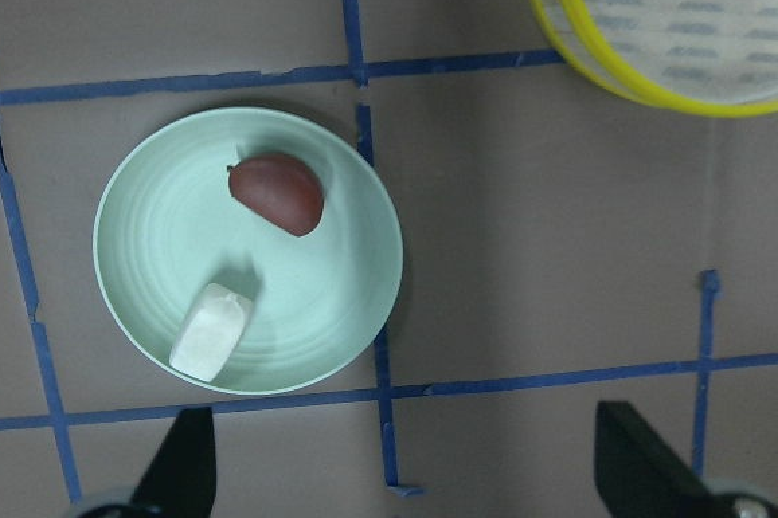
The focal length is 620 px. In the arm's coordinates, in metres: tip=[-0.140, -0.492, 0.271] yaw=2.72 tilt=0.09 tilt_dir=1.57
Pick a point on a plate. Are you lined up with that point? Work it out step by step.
Plate: at (174, 232)
Going straight down, the gripper lands at: (358, 209)
Error right in the picture ~ -0.127 m
Error up in the picture ~ -0.015 m
Picture right, in the arm's axes = (cos(yaw), sin(yaw)) = (cos(2.72), sin(2.72)) = (-0.912, 0.409)
Picture up, in the arm's axes = (-sin(yaw), cos(yaw)) = (-0.409, -0.912)
Move = error right * picture right + error up * picture up = -0.127 * (-0.912, 0.409) + (-0.015) * (-0.409, -0.912) = (0.122, -0.038) m
Goal = tip + move = (-0.140, -0.492) + (0.122, -0.038) = (-0.018, -0.530) m
Length of the move = sqrt(0.122**2 + (-0.038)**2) = 0.128 m
Lined up (within 0.02 m)? 0.128 >= 0.02, so no
